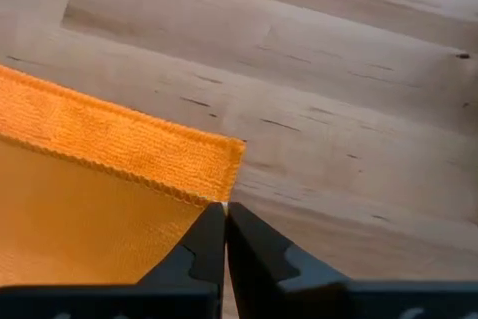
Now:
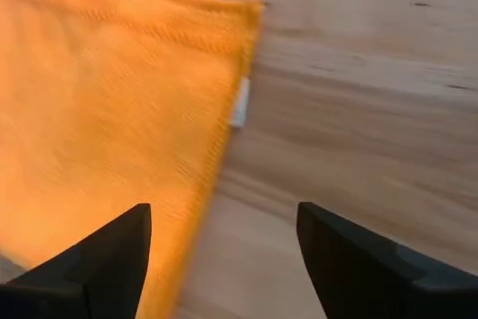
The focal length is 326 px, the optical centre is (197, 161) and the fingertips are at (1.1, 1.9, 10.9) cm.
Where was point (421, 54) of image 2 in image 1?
[353, 191]
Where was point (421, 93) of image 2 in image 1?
[355, 220]
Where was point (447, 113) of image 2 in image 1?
[371, 235]
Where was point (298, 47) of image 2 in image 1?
[269, 179]
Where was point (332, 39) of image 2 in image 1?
[293, 175]
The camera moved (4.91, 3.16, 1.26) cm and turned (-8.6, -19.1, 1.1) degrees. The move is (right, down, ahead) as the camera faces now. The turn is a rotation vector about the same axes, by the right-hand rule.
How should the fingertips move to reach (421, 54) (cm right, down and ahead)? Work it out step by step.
Match in image 1: (353, 191)
Lens distortion: small
Corrected for the turn = (353, 191) rotated by (8.6, 19.1, -1.1) degrees = (519, 138)
Disparity in x = 519 − 421 = 98 px
Pixels from centre = 519 − 197 = 322 px
Depth = (focal length × move right − pixels from centre × move ahead) ÷ disparity = (326 × 4.91 − 322 × 1.26) ÷ 98 = (1600.66 − 405.72) ÷ 98 = 1194.94 ÷ 98 = 12.2 cm
Right of the camera = (x − centre x) × depth ÷ focal length = (421 − 197) × 12.2 ÷ 326 = 8.4 cm
Down from the camera = (y − centre y) × depth ÷ focal length = (54 − 161) × 12.2 ÷ 326 = -4.0 cm
From the fingertips = (right, down, depth) − fingertips = (8.4, -4.0, 12.2) − (1.1, 1.9, 10.9) = (7.3, -5.9, 1.3) cm
Between the fingers? no
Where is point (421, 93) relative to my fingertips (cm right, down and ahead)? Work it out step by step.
Match in image 1: (355, 220)
Lens distortion: small
Corrected for the turn = (355, 220) rotated by (8.6, 19.1, -1.1) degrees = (519, 174)
Disparity in x = 519 − 421 = 98 px
Pixels from centre = 519 − 197 = 322 px
Depth = (focal length × move right − pixels from centre × move ahead) ÷ disparity = (326 × 4.91 − 322 × 1.26) ÷ 98 = (1600.66 − 405.72) ÷ 98 = 1194.94 ÷ 98 = 12.2 cm
Right of the camera = (x − centre x) × depth ÷ focal length = (421 − 197) × 12.2 ÷ 326 = 8.4 cm
Down from the camera = (y − centre y) × depth ÷ focal length = (93 − 161) × 12.2 ÷ 326 = -2.5 cm
From the fingertips = (right, down, depth) − fingertips = (8.4, -2.5, 12.2) − (1.1, 1.9, 10.9) = (7.3, -4.4, 1.3) cm
Between the fingers? no
